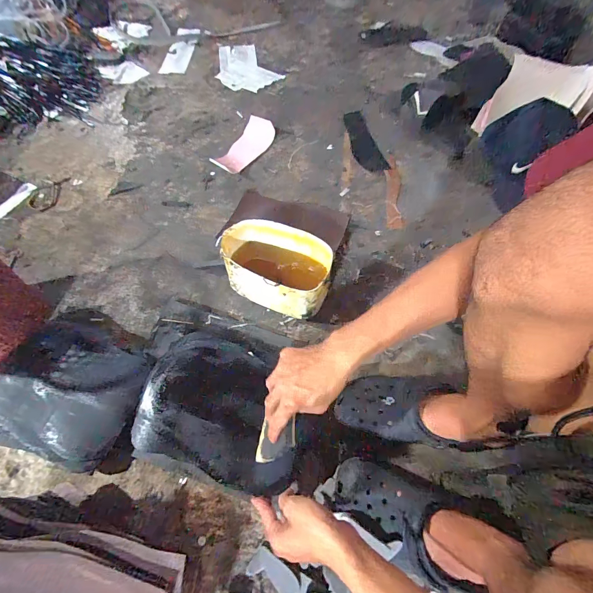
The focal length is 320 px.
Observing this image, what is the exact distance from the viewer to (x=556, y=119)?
751 mm

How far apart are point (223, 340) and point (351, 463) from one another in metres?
0.30

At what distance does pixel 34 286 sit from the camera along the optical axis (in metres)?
0.66

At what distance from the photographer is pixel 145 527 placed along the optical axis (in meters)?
0.48

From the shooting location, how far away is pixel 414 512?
1.435 ft

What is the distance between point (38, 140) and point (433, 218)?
106.3cm

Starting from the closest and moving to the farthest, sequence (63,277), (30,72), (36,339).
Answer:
(36,339)
(63,277)
(30,72)

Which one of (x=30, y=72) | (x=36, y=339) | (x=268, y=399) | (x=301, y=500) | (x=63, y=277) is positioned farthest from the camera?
(x=30, y=72)

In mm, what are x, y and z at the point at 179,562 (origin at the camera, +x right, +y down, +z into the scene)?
(-115, 263, 315)

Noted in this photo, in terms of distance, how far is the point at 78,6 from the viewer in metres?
1.06

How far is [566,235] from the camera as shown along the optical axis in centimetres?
16.8

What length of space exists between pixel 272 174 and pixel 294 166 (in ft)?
0.22

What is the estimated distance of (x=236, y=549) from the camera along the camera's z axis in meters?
0.47

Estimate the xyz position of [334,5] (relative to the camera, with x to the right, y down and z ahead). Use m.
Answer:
(0.154, -1.186, 1.300)

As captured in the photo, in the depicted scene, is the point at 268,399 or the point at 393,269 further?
the point at 393,269

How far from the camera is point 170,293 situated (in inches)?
26.22

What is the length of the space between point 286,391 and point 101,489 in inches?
14.28

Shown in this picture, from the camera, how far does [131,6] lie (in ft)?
3.86

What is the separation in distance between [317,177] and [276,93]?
15.49 inches

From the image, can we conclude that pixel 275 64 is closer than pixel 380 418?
No

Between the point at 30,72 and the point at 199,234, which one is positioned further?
the point at 30,72

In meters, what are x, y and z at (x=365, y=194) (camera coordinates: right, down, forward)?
(0.174, -0.257, 0.803)

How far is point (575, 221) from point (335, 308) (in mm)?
512
